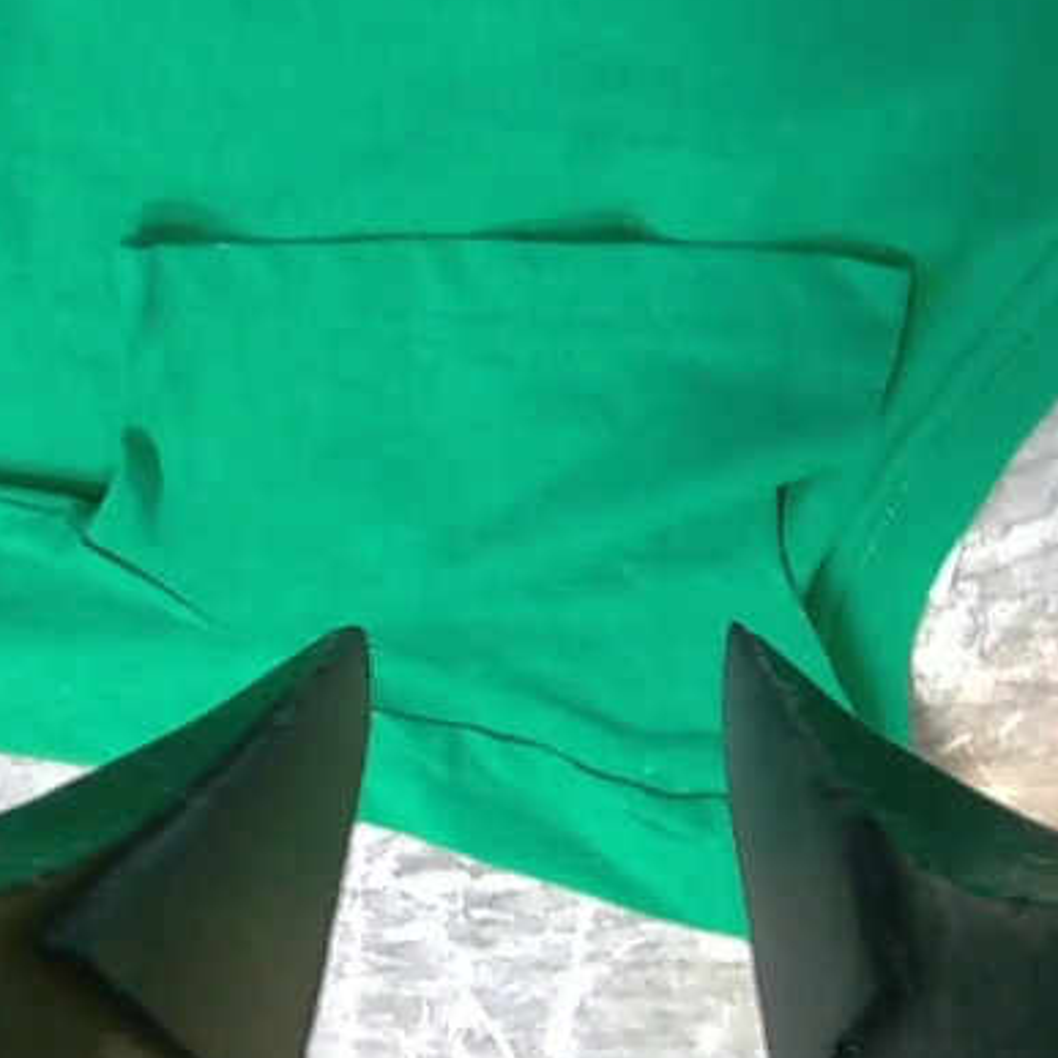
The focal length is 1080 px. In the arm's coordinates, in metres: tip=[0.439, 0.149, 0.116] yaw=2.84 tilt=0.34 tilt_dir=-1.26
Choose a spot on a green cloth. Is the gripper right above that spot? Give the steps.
Green cloth: pixel (542, 277)
Where the gripper would land: (647, 363)
Error right in the picture: about -0.022 m
Error up in the picture: about 0.017 m
Picture right, in the arm's axes = (cos(yaw), sin(yaw)) = (cos(2.84), sin(2.84)) = (-0.955, 0.297)
Picture up, in the arm's axes = (-sin(yaw), cos(yaw)) = (-0.297, -0.955)
Move = error right * picture right + error up * picture up = -0.022 * (-0.955, 0.297) + 0.017 * (-0.297, -0.955) = (0.016, -0.023) m
Goal = tip + move = (0.439, 0.149) + (0.016, -0.023) = (0.455, 0.126) m
Distance to move = sqrt(0.016^2 + (-0.023)^2) = 0.028 m
Lined up (within 0.02 m)? 0.028 >= 0.02, so no
